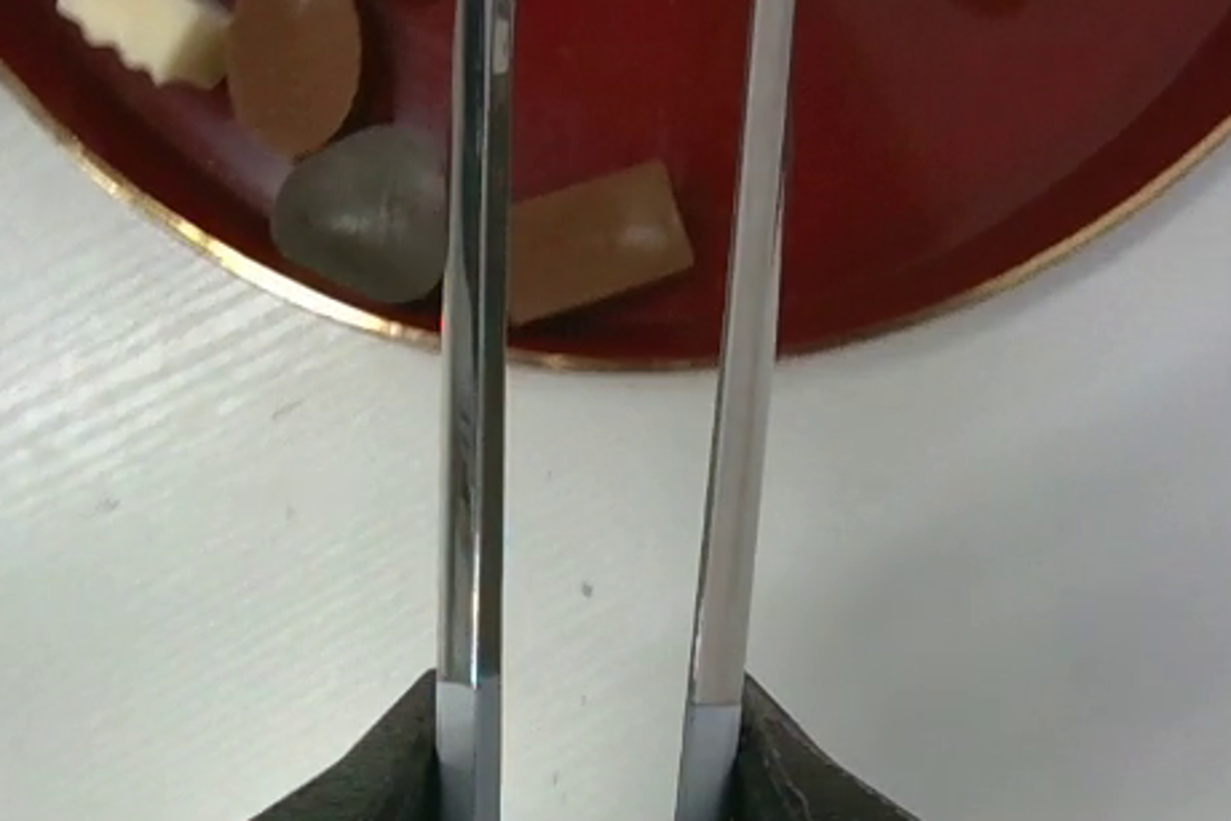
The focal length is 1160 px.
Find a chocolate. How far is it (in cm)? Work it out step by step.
Pixel: (600, 242)
Endpoints: (571, 188), (605, 298)
Size in the image = sqrt((605 - 571)**2 + (298 - 188)**2) = 115 px
True size ~ 2.1 cm
Distance = focal length * true size / size in the image = 1160 * 2.1 / 115 = 21.2 cm
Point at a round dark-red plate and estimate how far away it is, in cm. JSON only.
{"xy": [1018, 94], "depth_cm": 22.5}
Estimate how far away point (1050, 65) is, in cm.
22.4
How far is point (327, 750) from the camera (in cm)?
25.0
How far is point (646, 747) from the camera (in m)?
0.248
